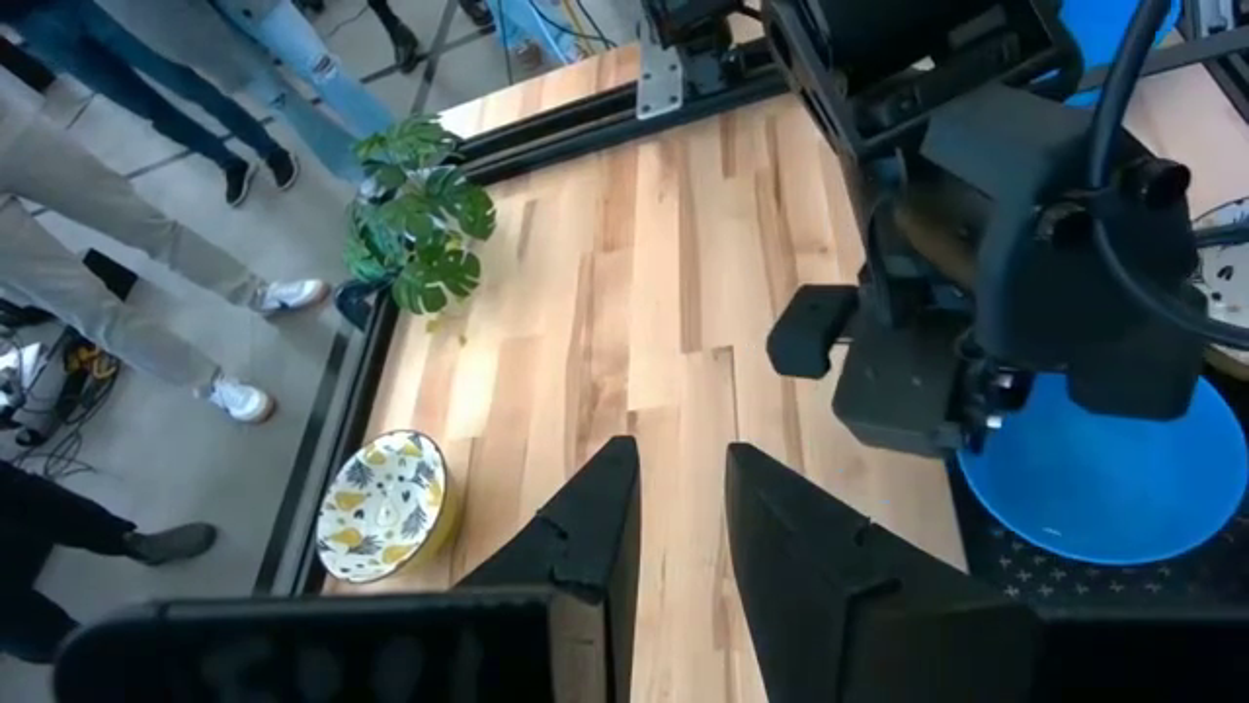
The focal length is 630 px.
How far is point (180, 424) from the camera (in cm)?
223.2
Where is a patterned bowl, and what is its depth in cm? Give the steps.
Pixel: (387, 518)
Endpoints: (361, 449), (402, 565)
Apparent span = √((402 - 361)² + (565 - 449)²) = 123 px
Actual span ≈ 10.0 cm
Depth = focal length · actual span / apparent span = 630 · 10.0 / 123 = 51.2 cm
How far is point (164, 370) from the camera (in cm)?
205.5
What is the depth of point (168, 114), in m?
2.549
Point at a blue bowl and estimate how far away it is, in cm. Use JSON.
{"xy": [1117, 489], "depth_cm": 33.5}
